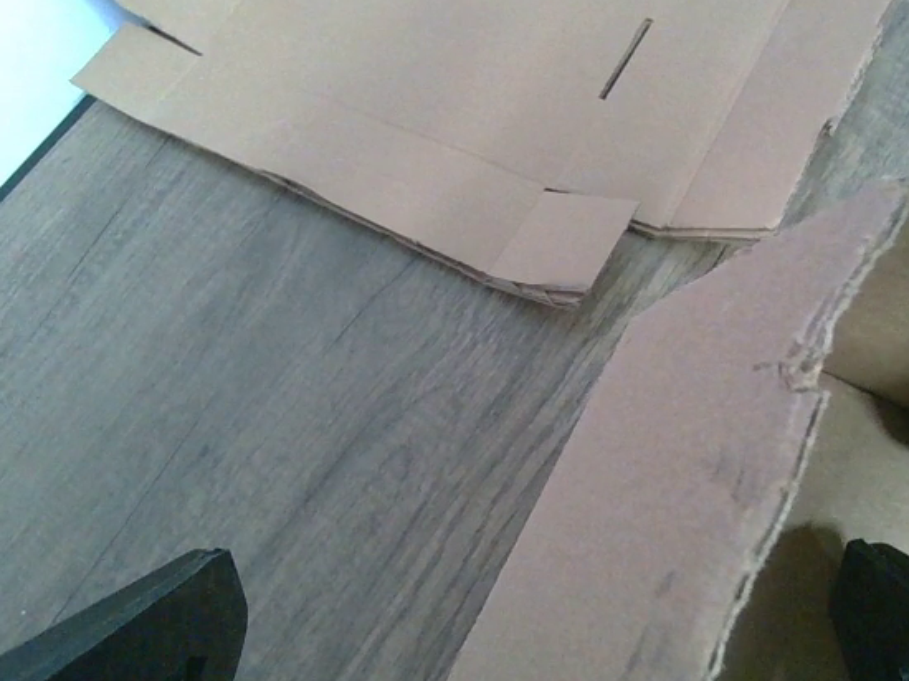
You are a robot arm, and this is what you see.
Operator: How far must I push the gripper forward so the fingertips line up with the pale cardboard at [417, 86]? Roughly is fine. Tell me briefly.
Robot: Around 329 mm forward.
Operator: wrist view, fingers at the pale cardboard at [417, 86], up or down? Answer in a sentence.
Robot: Go up.
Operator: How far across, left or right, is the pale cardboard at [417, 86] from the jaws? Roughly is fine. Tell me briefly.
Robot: Close to 69 mm to the left.
